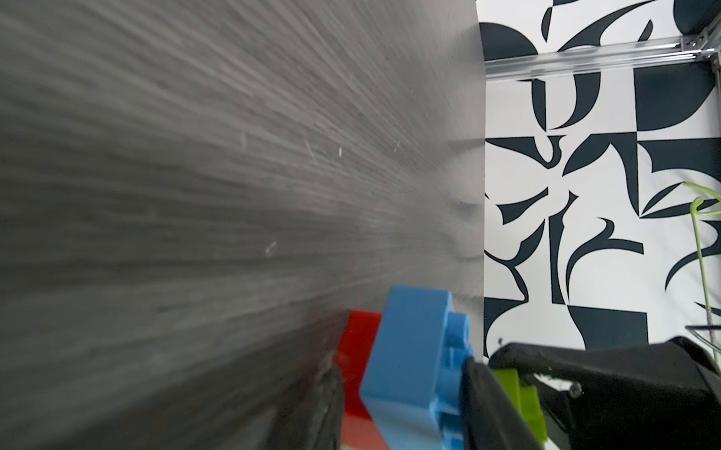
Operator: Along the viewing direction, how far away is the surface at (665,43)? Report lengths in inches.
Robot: 22.1 in.
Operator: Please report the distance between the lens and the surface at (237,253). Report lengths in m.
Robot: 0.074 m.
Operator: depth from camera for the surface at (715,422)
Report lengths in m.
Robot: 0.109 m.
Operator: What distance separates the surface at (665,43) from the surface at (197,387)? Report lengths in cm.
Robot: 87.5 cm.
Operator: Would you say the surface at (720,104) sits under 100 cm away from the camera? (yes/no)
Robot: Yes.
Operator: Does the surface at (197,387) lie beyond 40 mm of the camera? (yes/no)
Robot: Yes.
